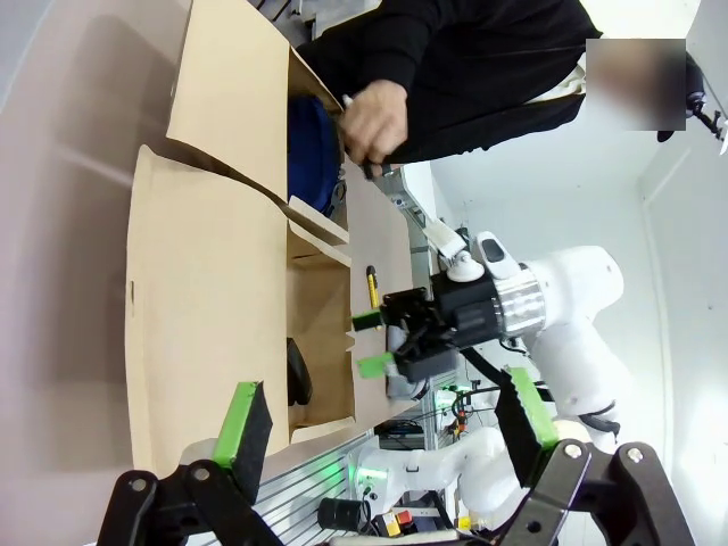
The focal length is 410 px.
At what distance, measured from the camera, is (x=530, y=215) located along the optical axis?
342.4 centimetres

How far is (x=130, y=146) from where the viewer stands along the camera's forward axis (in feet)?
1.105

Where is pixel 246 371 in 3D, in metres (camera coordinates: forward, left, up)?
(0.340, 0.101, -0.079)

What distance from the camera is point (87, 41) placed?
276 mm

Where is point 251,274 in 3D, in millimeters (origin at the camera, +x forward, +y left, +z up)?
(366, 102, 4)

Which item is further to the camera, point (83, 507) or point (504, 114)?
point (504, 114)

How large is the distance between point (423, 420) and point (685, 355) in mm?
2182

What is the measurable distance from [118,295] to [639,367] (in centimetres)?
353.3

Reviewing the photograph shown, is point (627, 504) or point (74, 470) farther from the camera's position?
point (74, 470)

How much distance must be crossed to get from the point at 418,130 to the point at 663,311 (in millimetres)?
3072

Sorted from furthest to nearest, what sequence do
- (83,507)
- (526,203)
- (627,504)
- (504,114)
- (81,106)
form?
1. (526,203)
2. (504,114)
3. (81,106)
4. (83,507)
5. (627,504)

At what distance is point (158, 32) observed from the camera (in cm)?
36.6

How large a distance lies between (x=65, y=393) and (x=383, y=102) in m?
0.530

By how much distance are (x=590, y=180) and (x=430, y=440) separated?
2.562m

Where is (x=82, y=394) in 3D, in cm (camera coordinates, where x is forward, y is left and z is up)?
(26.5, 22.3, -9.1)

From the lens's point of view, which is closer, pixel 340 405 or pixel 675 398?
pixel 340 405

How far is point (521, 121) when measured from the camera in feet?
2.647

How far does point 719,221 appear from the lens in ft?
6.630

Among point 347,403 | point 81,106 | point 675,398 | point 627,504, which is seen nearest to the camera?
point 627,504

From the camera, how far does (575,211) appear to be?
3.269m

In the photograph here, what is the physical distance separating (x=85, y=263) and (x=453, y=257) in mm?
366

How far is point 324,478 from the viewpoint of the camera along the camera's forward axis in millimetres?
880

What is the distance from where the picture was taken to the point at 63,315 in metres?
0.260
